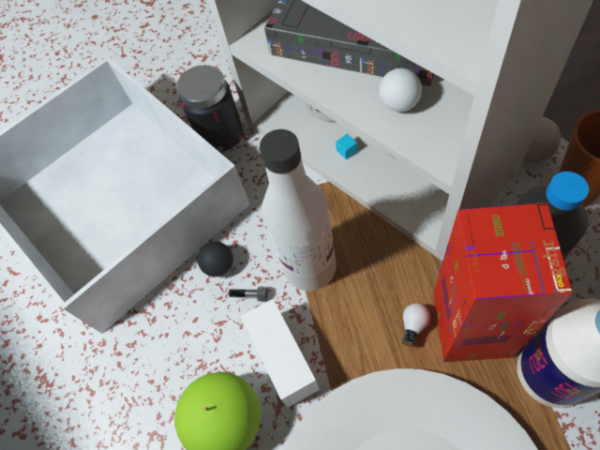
Estimate depth: the block at (279, 353). Report lengths in cm.
51.9cm

Estimate depth: the jar at (210, 106). Report lengths in cm.
62.3cm

Estimate depth: pixel (513, 359). Report lengths in cm.
53.4cm

Estimate depth: the bottle at (582, 352). Report lengths in cm.
40.2cm

Estimate depth: pixel (560, 289). Report lengths in cm.
37.2cm

